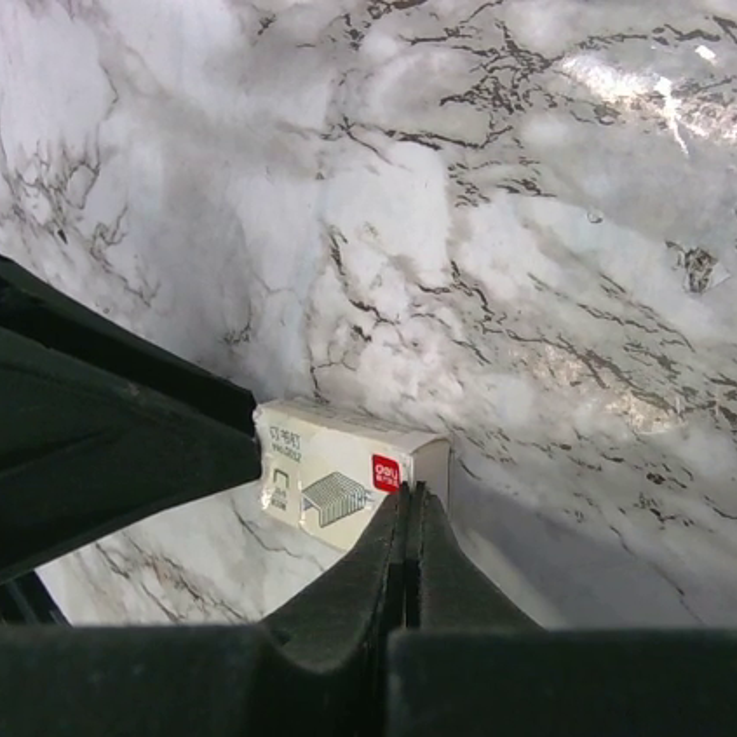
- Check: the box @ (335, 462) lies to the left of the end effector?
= yep
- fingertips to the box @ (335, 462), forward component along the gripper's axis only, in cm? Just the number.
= 1.6
